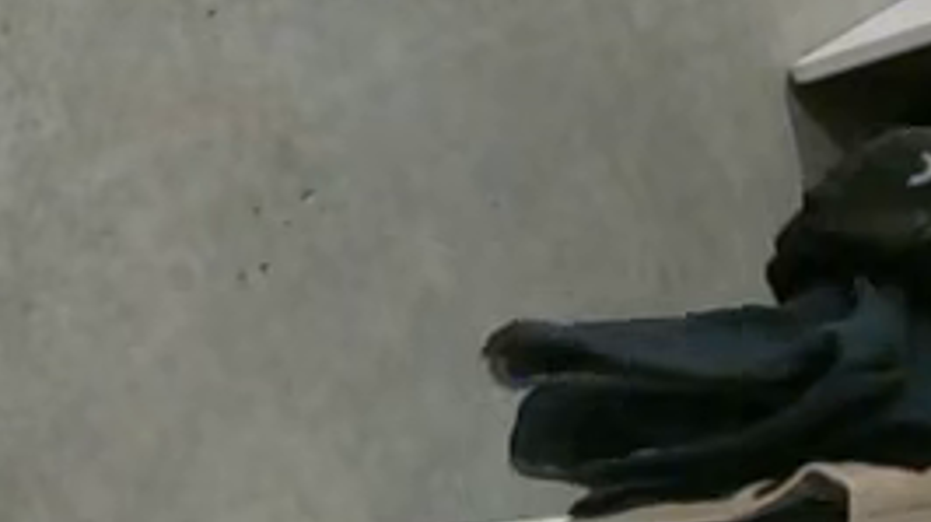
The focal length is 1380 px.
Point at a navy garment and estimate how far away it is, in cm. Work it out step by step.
Location: (701, 404)
Edge pixels: (721, 313), (741, 483)
Apparent size = √((741 − 721)² + (483 − 313)²) = 171 px
Physical size ≈ 7.4 cm
Depth = focal length × physical size / apparent size = 1380 × 7.4 / 171 = 59.7 cm
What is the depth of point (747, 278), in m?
1.528
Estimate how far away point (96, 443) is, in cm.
79.1
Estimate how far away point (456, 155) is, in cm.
114.5
